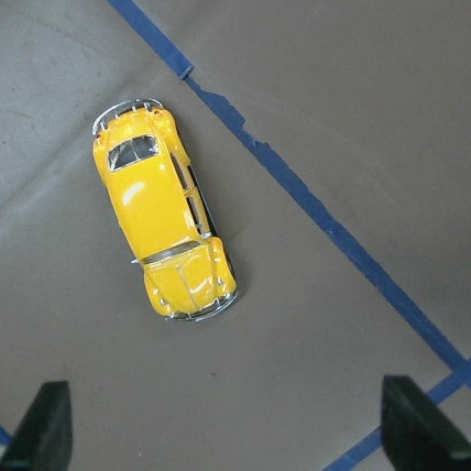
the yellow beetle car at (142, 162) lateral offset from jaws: Left 3.3 cm.
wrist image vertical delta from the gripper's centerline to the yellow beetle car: Up 6.9 cm.
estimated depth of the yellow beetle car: 25.5 cm.
